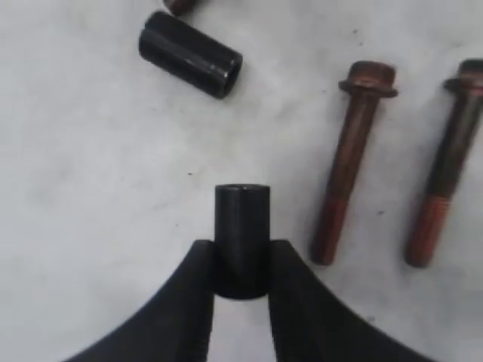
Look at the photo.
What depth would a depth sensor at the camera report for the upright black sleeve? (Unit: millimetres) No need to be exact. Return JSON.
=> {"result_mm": 111}
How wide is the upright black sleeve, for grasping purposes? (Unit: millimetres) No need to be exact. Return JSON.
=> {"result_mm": 17}
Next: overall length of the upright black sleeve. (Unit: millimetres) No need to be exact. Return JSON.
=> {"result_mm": 34}
